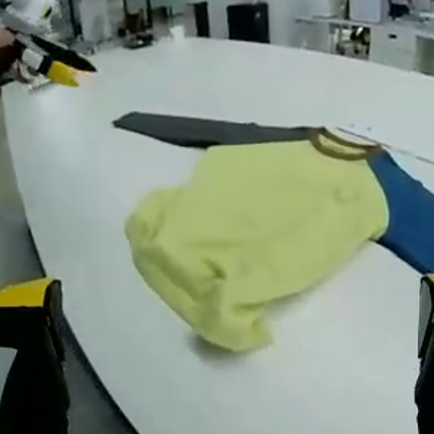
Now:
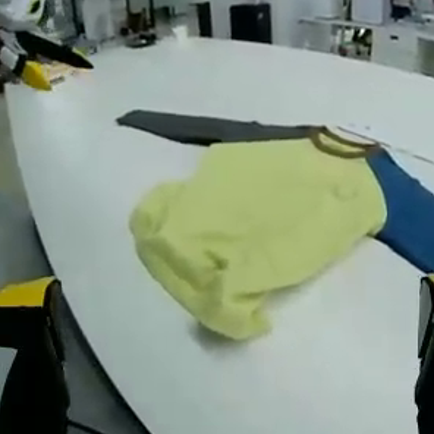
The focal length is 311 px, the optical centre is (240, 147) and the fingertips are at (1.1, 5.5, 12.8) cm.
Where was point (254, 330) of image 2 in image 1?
[254, 341]
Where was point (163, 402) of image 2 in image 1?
[161, 414]
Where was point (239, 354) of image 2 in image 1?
[239, 365]
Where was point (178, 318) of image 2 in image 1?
[176, 329]
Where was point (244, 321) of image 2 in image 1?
[243, 333]
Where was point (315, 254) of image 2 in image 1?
[317, 260]
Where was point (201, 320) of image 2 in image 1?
[200, 332]
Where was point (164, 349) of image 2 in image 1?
[162, 360]
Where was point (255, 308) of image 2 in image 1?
[255, 319]
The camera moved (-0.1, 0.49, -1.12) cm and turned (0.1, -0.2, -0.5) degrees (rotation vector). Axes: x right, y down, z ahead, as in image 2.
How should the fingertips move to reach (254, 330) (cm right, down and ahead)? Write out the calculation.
Same point in image 1: (254, 341)
Lens distortion: too large to triangulate
Estimated depth ≈ 25.1 cm
Right of the camera ≈ 1.3 cm
Down from the camera ≈ 16.9 cm
Offset = (right, down, depth) - fingertips = (1.3, 16.9, 25.1) - (1.1, 5.5, 12.8) = (0.2, 11.4, 12.3) cm
Between the fingers? no
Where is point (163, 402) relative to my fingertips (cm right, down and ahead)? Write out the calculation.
Same point in image 1: (161, 414)
Lens distortion: too large to triangulate
Estimated depth ≈ 19.1 cm
Right of the camera ≈ -6.5 cm
Down from the camera ≈ 21.6 cm
Offset = (right, down, depth) - fingertips = (-6.5, 21.6, 19.1) - (1.1, 5.5, 12.8) = (-7.6, 16.1, 6.3) cm
Between the fingers? no
